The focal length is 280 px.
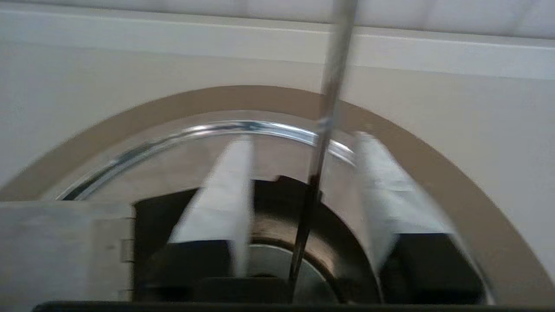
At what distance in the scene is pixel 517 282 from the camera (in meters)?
0.14

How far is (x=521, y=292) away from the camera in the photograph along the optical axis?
0.14 metres

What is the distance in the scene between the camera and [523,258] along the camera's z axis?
151 millimetres

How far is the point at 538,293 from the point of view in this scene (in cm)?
14.0

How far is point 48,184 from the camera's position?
158mm

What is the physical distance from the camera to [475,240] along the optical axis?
6.16 inches

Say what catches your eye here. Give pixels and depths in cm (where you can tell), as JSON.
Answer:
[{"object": "lid", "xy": [173, 169], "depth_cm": 17.9}, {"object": "stem", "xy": [327, 108]}]

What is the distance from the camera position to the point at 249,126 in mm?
195

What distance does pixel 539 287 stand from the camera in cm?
14.2
